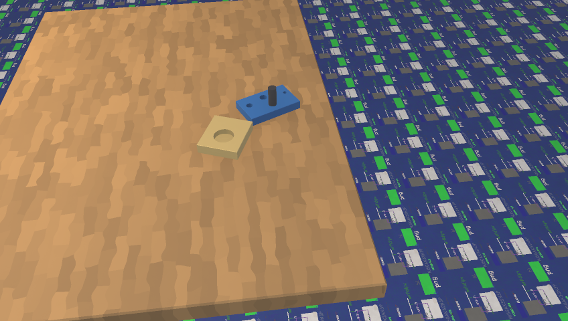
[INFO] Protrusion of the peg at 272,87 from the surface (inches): 1.2 inches
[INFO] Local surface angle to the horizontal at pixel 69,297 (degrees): 0°
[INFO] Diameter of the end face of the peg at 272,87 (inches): 0.5 inches
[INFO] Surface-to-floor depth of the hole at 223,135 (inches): 0.3 inches
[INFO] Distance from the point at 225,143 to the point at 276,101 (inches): 4.6 inches
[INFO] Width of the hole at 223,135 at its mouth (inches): 1.2 inches
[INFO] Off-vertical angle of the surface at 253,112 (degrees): 90°
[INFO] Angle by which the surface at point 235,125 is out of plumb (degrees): 90°
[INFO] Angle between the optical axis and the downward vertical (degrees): 46°
